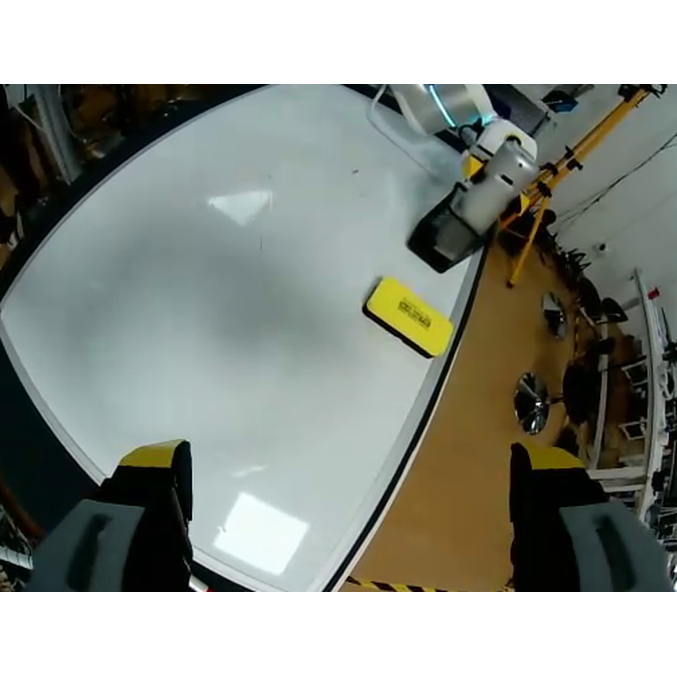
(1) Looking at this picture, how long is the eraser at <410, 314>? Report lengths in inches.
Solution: 4.4in, roughly.
